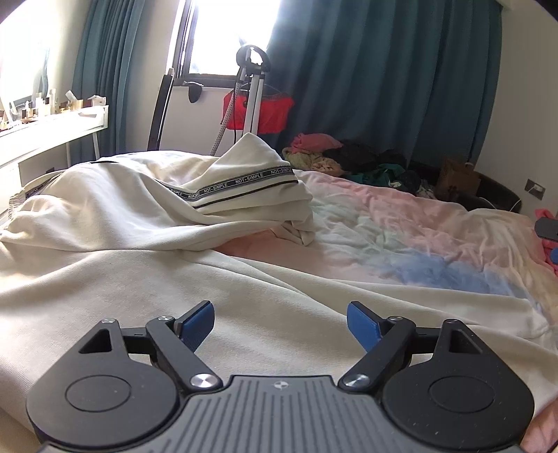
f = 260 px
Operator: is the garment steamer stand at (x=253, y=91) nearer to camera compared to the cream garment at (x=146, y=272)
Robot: no
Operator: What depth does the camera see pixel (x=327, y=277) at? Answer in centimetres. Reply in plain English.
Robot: From the lens, pixel (x=327, y=277) is about 35.0 centimeters away.
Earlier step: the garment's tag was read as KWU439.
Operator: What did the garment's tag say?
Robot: KWU439
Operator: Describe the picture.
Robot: A large cream cloth with a dark band lies across a pinkish patterned surface in a room with dark blue curtains, with a black gamepad-like object in the foreground.
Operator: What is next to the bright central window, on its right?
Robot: A dark blue curtain
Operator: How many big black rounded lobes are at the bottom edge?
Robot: Two
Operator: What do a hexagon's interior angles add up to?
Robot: The interior angles of a hexagon add up to 720 degrees.
